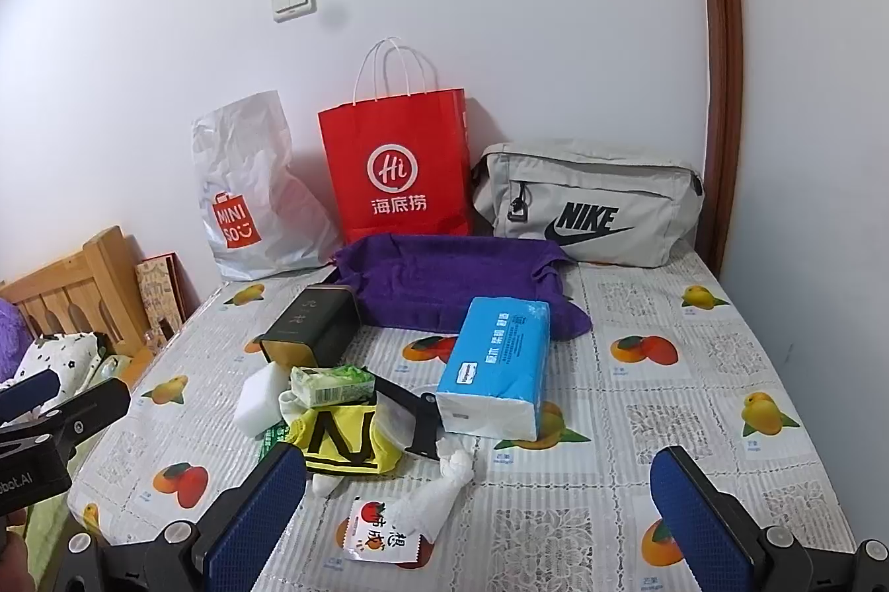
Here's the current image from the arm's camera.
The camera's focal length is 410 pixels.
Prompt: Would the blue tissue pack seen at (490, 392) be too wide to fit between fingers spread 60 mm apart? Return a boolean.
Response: true

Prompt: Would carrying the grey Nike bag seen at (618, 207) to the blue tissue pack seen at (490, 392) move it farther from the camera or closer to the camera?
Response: closer

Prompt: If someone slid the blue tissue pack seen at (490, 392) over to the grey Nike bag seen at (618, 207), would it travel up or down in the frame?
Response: up

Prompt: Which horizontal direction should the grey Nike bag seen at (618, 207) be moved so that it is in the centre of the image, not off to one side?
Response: left

